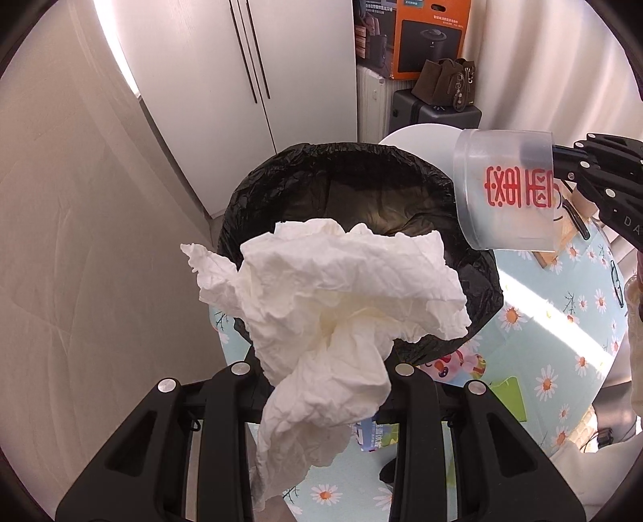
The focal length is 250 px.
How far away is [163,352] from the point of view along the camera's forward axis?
45.7 cm

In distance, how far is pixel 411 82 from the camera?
2.871 ft

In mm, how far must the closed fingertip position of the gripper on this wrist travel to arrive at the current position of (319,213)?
242

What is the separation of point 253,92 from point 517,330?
4.035 feet

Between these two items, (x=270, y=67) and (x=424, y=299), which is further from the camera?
(x=270, y=67)

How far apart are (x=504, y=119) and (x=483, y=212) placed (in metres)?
1.176

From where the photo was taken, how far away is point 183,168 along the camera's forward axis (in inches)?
41.30

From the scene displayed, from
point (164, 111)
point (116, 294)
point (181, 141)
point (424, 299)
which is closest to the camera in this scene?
point (424, 299)

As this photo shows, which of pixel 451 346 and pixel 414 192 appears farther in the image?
pixel 414 192

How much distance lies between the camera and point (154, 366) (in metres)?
0.400

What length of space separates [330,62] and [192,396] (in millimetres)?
1284

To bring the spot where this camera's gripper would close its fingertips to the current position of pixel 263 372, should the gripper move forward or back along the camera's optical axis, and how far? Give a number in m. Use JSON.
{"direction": "back", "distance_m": 0.057}

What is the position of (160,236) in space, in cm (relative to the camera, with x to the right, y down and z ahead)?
(-49.6, -7.7, 65.1)

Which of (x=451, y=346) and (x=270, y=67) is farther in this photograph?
(x=270, y=67)

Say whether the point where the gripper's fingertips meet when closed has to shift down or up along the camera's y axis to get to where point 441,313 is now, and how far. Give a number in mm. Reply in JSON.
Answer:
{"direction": "up", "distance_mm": 17}

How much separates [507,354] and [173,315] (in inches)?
29.34

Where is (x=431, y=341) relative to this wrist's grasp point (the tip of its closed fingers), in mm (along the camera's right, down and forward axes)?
(73, 19, 16)

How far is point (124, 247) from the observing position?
17.47 inches

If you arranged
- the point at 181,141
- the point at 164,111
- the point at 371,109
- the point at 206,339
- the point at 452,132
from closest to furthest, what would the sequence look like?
1. the point at 452,132
2. the point at 206,339
3. the point at 164,111
4. the point at 181,141
5. the point at 371,109

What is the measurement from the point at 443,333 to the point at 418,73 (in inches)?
47.17

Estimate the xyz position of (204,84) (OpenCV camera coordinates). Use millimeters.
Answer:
(-490, -749, 762)

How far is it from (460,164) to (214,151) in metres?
1.235

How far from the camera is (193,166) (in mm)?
1072

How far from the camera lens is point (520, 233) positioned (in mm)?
90

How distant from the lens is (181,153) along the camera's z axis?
38.53 inches

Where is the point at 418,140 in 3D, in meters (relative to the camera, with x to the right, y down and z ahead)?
(0.213, -0.264, 0.466)

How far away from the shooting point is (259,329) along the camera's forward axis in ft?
0.224
